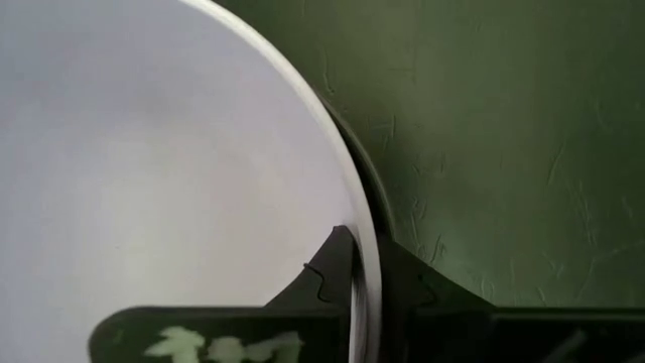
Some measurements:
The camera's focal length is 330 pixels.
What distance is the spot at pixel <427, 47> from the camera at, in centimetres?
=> 20.1 centimetres
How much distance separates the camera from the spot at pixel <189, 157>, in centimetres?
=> 14.5 centimetres
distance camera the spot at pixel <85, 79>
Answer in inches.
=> 5.2 inches
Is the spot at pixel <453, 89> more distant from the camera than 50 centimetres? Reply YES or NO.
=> NO
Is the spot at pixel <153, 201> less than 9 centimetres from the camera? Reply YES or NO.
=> NO
